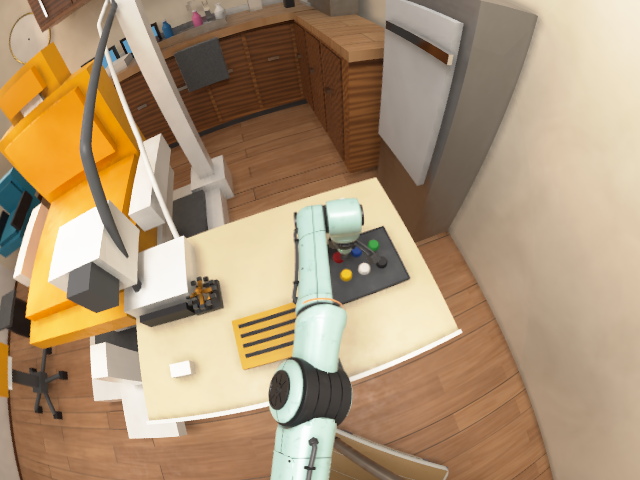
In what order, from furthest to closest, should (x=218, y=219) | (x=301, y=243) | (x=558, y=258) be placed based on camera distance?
(x=218, y=219)
(x=558, y=258)
(x=301, y=243)

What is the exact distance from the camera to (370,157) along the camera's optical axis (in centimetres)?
186.8

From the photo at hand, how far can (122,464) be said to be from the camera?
1.038m

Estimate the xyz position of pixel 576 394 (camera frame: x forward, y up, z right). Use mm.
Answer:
(739, -749, 1244)

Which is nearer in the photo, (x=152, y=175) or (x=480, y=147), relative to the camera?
(x=152, y=175)

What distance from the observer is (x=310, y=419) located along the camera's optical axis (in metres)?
0.299

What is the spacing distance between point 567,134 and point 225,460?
221.5cm

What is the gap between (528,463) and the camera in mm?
891

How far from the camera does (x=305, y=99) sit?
102.10 inches

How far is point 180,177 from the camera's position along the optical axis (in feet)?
7.367

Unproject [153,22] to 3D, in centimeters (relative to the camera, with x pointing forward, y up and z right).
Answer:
(175.2, 219.7, -168.2)

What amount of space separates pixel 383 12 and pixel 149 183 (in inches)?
70.44

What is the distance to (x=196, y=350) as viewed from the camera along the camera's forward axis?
69.0 cm

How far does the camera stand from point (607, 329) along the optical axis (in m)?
0.592

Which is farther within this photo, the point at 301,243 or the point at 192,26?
the point at 192,26

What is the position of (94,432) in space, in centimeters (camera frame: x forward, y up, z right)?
(113.5, -141.0, -165.2)

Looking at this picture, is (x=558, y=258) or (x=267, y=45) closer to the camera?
(x=558, y=258)

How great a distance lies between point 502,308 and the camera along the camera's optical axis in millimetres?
1321

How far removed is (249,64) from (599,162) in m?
2.532

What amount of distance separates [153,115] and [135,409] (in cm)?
240.2

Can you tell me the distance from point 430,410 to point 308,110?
2.730m

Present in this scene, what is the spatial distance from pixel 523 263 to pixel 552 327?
1.185ft

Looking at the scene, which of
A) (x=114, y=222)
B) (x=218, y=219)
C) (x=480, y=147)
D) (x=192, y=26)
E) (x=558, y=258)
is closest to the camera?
(x=114, y=222)
